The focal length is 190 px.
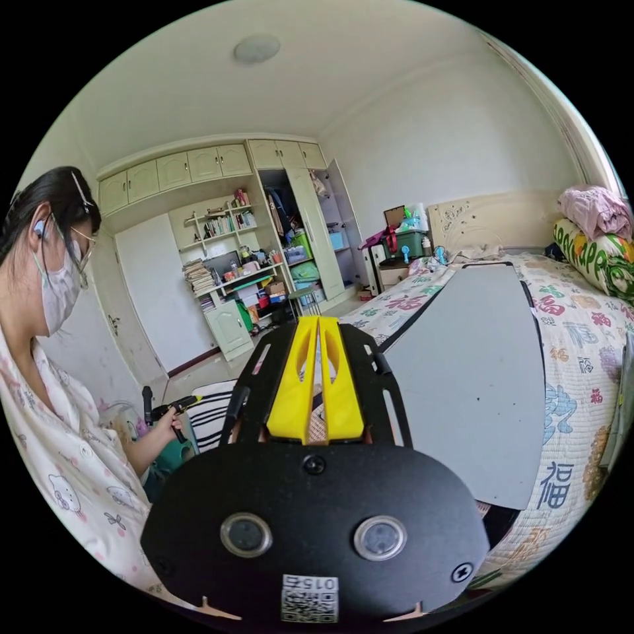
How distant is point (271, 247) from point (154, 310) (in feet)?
7.92

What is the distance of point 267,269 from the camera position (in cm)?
292.2

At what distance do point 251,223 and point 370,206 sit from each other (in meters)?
2.23

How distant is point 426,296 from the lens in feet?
3.44

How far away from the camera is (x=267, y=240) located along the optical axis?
3160 millimetres

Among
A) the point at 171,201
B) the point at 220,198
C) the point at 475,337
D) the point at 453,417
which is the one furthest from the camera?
the point at 220,198

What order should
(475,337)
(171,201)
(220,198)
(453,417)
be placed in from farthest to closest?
(220,198), (171,201), (475,337), (453,417)

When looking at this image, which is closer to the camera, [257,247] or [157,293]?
[157,293]

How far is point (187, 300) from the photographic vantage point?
2.86 m

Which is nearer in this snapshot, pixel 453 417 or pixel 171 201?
pixel 453 417

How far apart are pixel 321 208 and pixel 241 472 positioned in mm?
4213

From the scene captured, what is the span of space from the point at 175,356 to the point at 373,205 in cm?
454.5

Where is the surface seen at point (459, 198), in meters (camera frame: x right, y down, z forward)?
(1.913, -1.685, 1.737)

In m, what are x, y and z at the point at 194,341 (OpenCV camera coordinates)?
(-2.302, 0.321, 3.034)

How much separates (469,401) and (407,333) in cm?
41.8

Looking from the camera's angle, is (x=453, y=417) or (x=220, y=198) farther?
(x=220, y=198)

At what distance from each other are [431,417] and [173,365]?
394.4cm

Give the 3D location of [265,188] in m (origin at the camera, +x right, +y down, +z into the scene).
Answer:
(-0.950, -2.422, 2.770)

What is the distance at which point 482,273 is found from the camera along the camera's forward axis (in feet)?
3.67

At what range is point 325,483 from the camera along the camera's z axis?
40 mm

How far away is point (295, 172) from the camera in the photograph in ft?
9.30

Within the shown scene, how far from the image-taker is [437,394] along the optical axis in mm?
386

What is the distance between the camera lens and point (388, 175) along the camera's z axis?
2.36m
